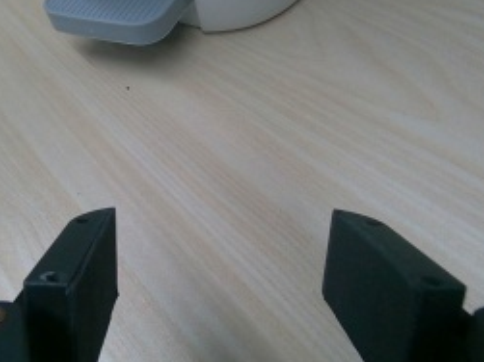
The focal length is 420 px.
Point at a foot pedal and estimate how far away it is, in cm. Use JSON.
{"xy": [120, 10], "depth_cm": 18.6}
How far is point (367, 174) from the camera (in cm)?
15.9
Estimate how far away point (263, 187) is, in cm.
16.4
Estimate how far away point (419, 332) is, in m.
0.070
